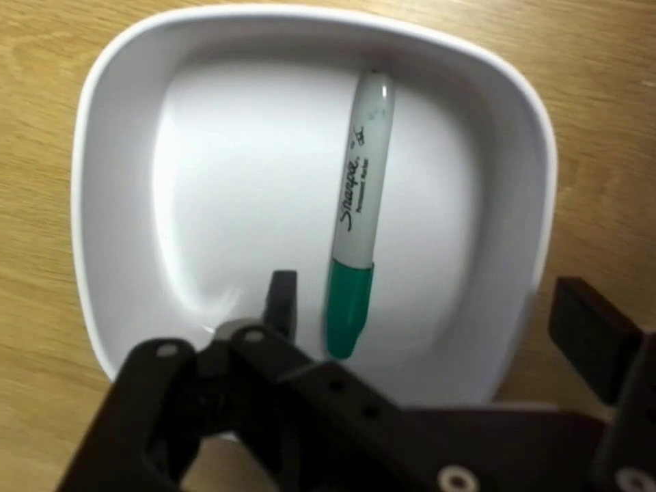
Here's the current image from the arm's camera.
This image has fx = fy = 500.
Give me the range from the camera to pixel column 354, row 146.
a: 9.1 cm b: 14.6 cm c: 23.3 cm d: 5.7 cm
Answer: c
Guess how far pixel column 193, row 69 is from the lens.
a: 9.5 cm b: 22.7 cm c: 14.7 cm
Answer: b
Along the viewing direction, how far away is pixel column 629, row 311?
a: 11.8 cm b: 54.0 cm c: 25.3 cm d: 115.3 cm
Answer: c
